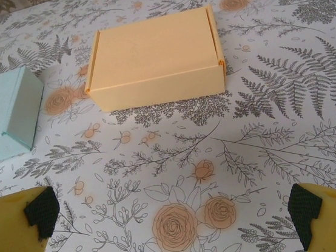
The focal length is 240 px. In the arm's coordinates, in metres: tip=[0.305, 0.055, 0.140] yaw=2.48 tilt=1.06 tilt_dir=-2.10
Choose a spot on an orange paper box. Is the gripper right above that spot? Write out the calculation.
Orange paper box: at (155, 60)
Spot straight below the gripper: (208, 234)
Offset right in the image ≈ -0.035 m
Offset up in the image ≈ 0.164 m
Image right, in the arm's axes = (cos(yaw), sin(yaw)) = (cos(2.48), sin(2.48)) = (-0.789, 0.614)
Image up, in the arm's axes = (-sin(yaw), cos(yaw)) = (-0.614, -0.789)
Move = offset right * image right + offset up * image up = -0.035 * (-0.789, 0.614) + 0.164 * (-0.614, -0.789) = (-0.073, -0.151) m
Goal = tip + move = (0.305, 0.055) + (-0.073, -0.151) = (0.232, -0.096) m
Distance to move = sqrt((-0.073)^2 + (-0.151)^2) = 0.168 m
Lined up (within 0.02 m)? 0.168 >= 0.02, so no
